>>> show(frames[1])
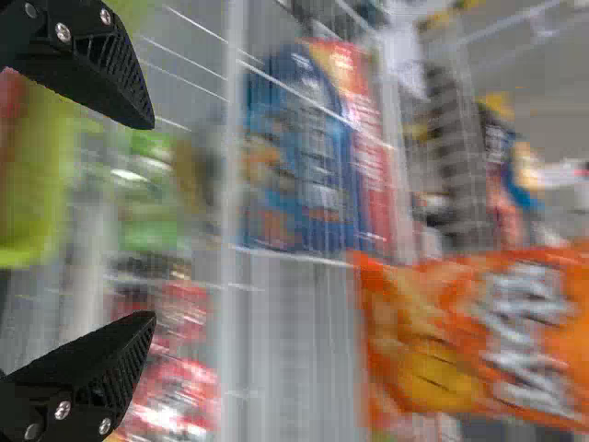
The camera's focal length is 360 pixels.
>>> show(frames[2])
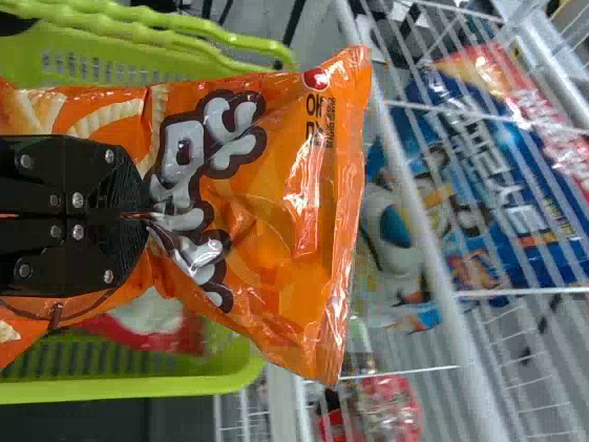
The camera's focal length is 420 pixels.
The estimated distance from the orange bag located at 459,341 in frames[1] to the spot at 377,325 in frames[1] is 3 in.
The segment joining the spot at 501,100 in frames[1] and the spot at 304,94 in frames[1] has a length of 58 in.
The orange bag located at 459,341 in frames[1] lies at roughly 11 in from the camera.
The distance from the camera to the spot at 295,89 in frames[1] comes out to 17 in.
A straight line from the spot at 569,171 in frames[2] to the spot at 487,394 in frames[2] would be 11 in long.
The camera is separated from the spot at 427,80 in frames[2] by 18 in.
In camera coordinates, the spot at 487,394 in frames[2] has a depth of 8 in.
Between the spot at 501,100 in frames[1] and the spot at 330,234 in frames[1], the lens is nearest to the spot at 330,234 in frames[1].
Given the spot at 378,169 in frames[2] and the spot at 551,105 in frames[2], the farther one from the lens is the spot at 378,169 in frames[2].
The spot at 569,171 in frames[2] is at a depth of 15 in.
